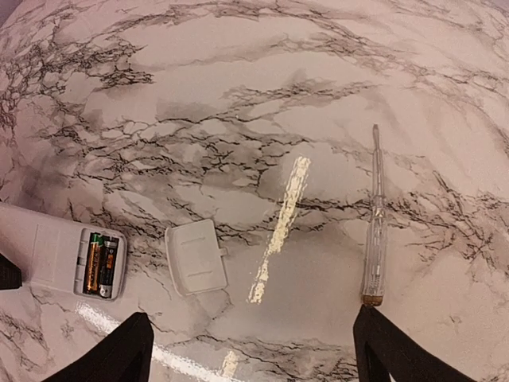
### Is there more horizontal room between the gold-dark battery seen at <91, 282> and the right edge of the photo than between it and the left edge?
yes

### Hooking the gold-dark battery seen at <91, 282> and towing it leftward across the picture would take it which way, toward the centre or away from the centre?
away from the centre

